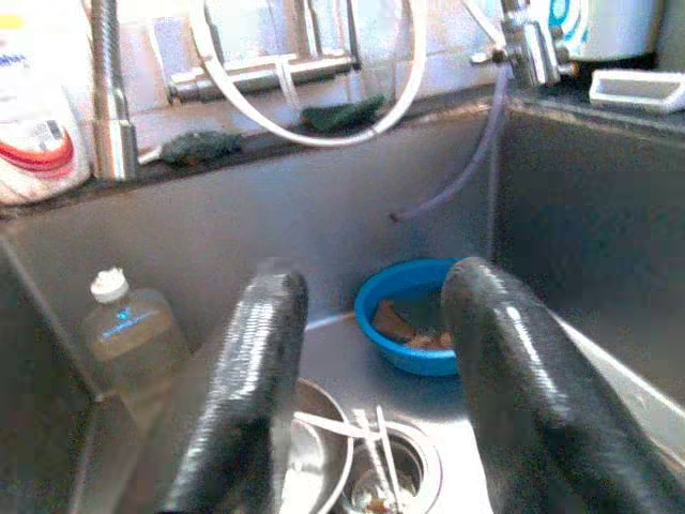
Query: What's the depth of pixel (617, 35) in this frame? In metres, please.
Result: 0.396
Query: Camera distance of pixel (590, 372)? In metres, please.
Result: 0.061
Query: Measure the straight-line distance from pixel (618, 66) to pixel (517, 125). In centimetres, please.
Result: 10.7
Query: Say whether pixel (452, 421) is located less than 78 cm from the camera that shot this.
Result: Yes
